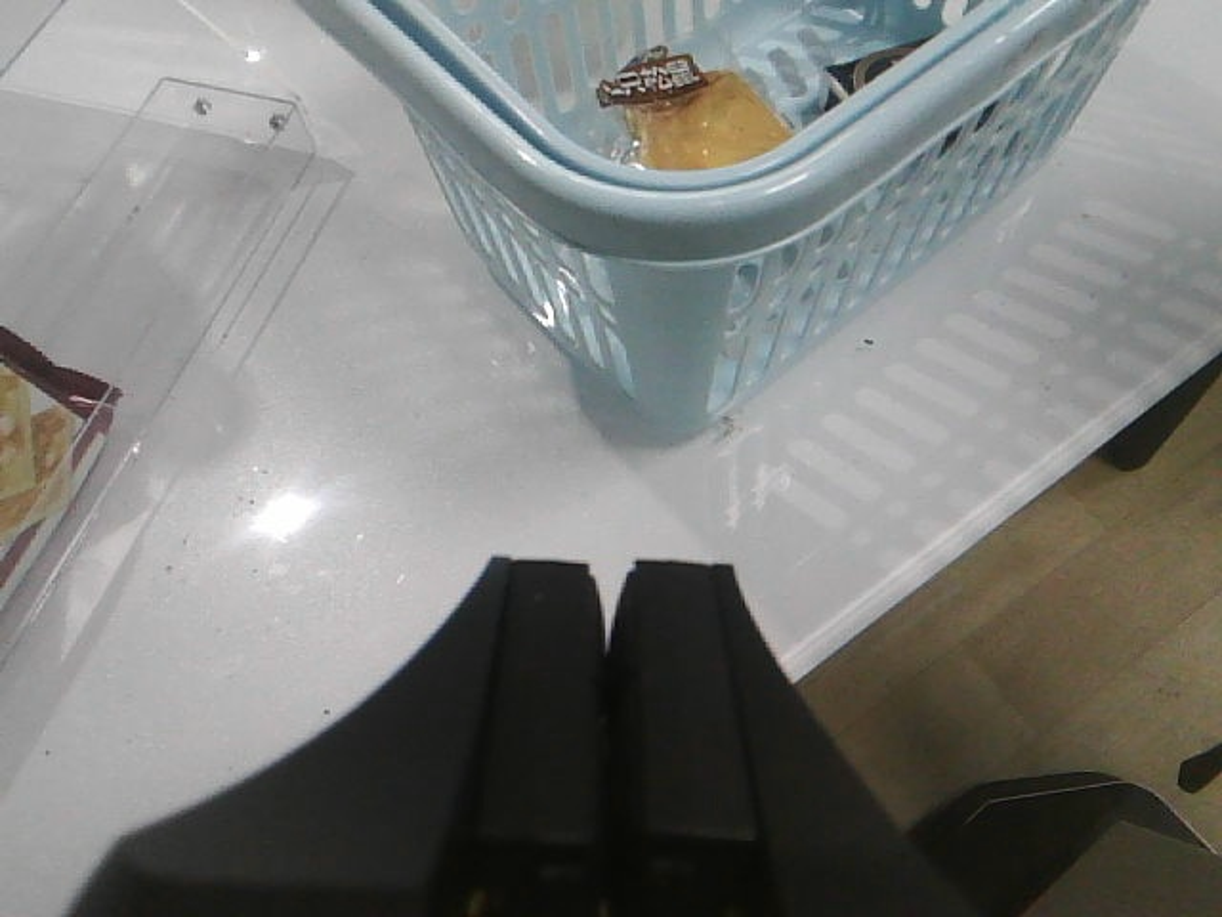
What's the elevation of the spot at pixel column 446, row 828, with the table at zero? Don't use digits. Two hundred eighty-three millimetres
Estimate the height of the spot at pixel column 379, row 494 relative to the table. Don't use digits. Zero millimetres
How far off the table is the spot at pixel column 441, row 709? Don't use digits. Two hundred seventy-one millimetres
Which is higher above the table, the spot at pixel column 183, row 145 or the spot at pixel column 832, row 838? The spot at pixel column 832, row 838
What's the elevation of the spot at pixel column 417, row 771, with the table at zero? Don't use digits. Two hundred seventy-eight millimetres
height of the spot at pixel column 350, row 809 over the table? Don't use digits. Two hundred eighty-two millimetres
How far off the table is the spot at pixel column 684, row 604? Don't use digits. Two hundred fifty-four millimetres
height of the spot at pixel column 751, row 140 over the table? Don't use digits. Fifty-two millimetres
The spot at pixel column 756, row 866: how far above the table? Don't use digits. Two hundred seventy-seven millimetres
